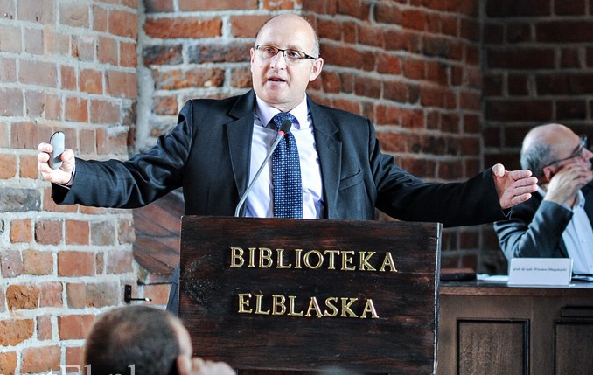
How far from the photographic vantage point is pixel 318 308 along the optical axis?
4.75 meters

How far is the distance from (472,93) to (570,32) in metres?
0.66

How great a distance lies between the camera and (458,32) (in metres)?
9.79

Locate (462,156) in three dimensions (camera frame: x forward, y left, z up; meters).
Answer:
(9.91, -0.77, 0.15)

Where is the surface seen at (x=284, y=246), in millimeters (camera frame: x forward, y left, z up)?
(4777, 27, -134)

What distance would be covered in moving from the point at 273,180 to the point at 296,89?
0.38 m

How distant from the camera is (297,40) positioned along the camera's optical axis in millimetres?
5815

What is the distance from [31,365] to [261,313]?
2.53 m

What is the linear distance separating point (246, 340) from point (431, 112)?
4.68 meters

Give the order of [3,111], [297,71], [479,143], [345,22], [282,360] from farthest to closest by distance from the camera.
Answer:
[479,143], [345,22], [3,111], [297,71], [282,360]

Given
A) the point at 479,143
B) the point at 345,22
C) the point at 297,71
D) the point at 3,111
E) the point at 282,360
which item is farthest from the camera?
the point at 479,143

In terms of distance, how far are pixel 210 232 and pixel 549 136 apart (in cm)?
401

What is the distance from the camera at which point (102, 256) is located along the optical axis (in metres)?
7.66

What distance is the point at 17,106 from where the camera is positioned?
7088 mm

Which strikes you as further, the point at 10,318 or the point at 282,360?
the point at 10,318

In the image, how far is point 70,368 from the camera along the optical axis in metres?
7.43

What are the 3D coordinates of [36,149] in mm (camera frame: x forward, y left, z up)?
(7200, 881, 130)

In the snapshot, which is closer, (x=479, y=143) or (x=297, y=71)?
(x=297, y=71)

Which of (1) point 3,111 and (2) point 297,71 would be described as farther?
(1) point 3,111

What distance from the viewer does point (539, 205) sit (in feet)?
28.2

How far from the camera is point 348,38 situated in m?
8.42

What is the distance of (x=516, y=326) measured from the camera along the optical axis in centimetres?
672

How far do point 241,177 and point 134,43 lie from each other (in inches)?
95.5
